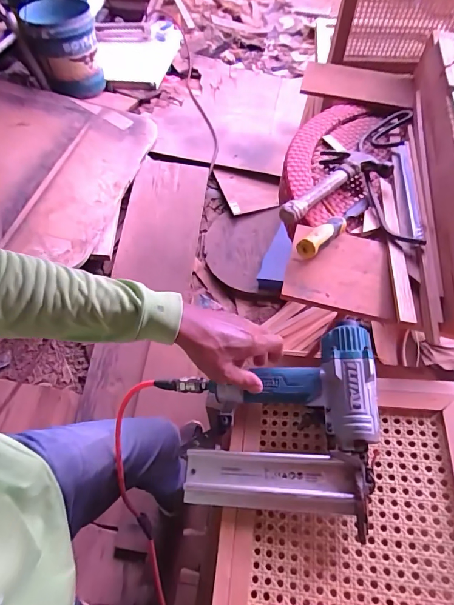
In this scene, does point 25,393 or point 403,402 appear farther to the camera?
point 25,393

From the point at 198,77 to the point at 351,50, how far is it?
1.090 meters

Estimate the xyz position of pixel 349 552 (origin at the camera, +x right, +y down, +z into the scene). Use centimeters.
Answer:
(13.6, 27.7, 40.8)

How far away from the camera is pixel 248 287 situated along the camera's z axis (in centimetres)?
139.8

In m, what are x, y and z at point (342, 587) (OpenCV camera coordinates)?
(0.124, 0.305, 0.394)

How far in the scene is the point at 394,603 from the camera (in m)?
0.378

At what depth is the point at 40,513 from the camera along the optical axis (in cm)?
47.9

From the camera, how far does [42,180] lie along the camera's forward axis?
142.1 cm

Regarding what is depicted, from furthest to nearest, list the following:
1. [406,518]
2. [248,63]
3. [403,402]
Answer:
[248,63] > [403,402] > [406,518]

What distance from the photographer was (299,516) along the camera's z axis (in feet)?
1.427

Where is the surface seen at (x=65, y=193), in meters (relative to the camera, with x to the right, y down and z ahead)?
(-0.616, -0.416, 1.409)

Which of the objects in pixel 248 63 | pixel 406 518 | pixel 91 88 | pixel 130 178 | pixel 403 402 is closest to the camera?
pixel 406 518

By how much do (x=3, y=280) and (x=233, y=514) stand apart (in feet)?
1.202

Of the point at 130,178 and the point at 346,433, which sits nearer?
the point at 346,433

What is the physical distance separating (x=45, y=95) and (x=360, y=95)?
1383 millimetres

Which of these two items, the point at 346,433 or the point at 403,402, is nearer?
the point at 346,433

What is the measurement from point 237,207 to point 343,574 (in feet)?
4.464

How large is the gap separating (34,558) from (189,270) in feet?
3.857

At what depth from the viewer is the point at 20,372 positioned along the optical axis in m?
1.360

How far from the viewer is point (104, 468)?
0.599 metres

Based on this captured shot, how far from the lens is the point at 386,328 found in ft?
3.903

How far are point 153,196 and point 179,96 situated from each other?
652 mm

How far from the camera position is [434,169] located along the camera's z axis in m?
0.593
